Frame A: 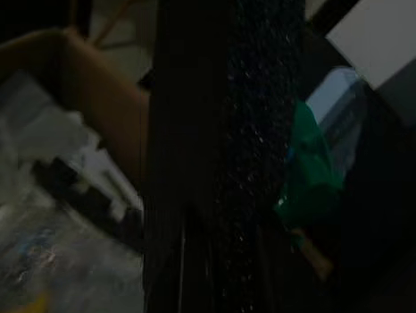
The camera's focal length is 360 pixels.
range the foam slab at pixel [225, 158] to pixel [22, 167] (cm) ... 34.1
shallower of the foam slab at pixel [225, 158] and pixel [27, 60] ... foam slab at pixel [225, 158]
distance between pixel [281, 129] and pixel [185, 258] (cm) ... 3.8
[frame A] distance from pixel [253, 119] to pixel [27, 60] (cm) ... 35.5
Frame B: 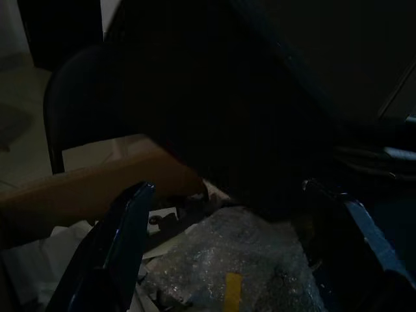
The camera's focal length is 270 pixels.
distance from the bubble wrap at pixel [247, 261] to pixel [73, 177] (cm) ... 28.7
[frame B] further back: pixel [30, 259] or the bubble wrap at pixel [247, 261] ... pixel [30, 259]
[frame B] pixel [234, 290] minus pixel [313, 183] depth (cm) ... 18.0
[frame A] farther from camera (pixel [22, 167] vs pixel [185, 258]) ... pixel [22, 167]
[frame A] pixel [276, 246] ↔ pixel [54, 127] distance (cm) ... 38.1
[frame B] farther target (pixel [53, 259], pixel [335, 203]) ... pixel [53, 259]
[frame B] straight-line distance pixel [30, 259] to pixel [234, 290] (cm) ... 27.5
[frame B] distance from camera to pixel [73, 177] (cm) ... 40.6
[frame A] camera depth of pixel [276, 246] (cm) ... 8.0
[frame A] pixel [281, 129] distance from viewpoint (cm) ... 8.7
